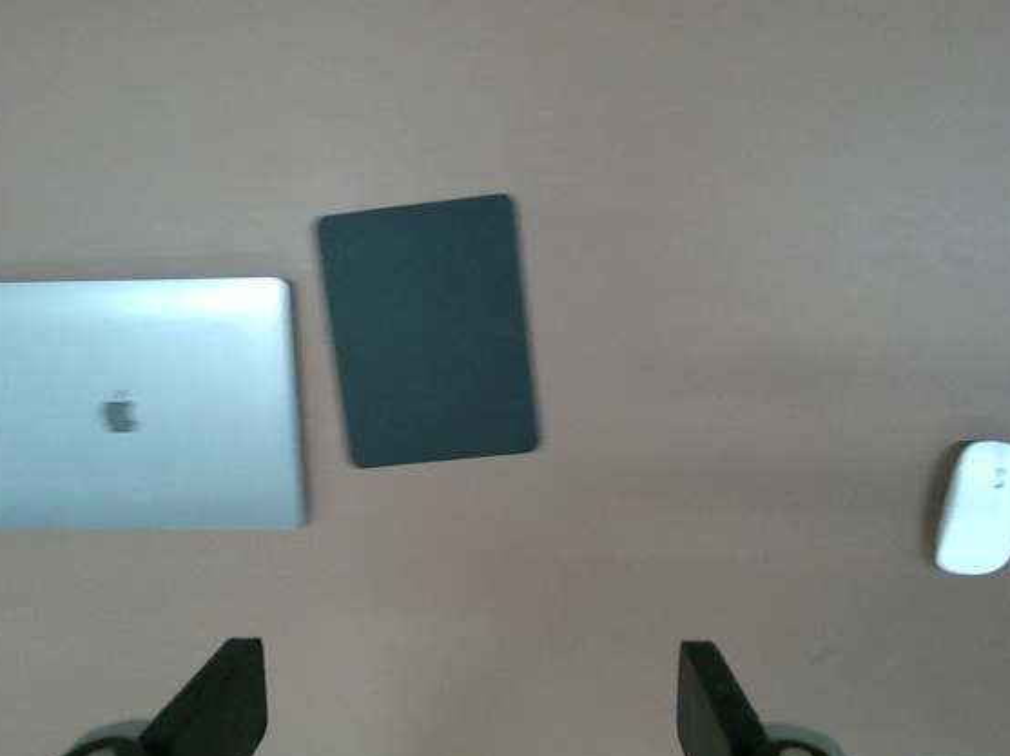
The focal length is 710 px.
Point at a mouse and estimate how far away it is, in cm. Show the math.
Pixel: (990, 484)
Edge pixels: (971, 573), (1001, 440)
Size in the image = sqrt((1001 - 971)^2 + (573 - 440)^2) = 136 px
Real size: about 11.2 cm
Depth = focal length * real size / size in the image = 710 * 11.2 / 136 = 58.5 cm
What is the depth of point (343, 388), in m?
0.58
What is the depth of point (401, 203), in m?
0.56
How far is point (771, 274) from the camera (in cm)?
55.3
